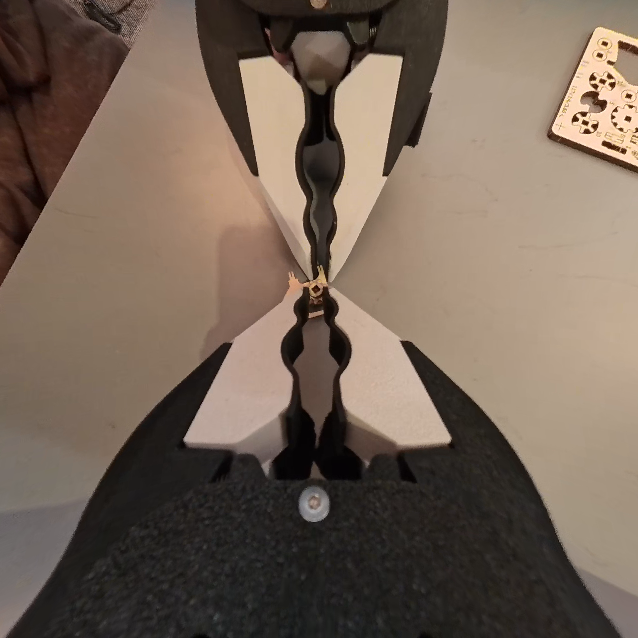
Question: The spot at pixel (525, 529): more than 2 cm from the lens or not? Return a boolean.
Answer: true

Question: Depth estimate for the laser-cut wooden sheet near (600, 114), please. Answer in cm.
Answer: Roughly 17.5 cm.

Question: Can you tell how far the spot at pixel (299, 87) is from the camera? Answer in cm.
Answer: Around 10.8 cm.

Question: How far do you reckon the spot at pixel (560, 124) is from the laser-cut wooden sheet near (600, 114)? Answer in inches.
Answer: Somewhere around 1.1 in.

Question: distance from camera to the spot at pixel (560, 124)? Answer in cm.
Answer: 17.5 cm or so.

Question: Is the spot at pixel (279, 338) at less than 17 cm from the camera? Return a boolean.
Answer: true

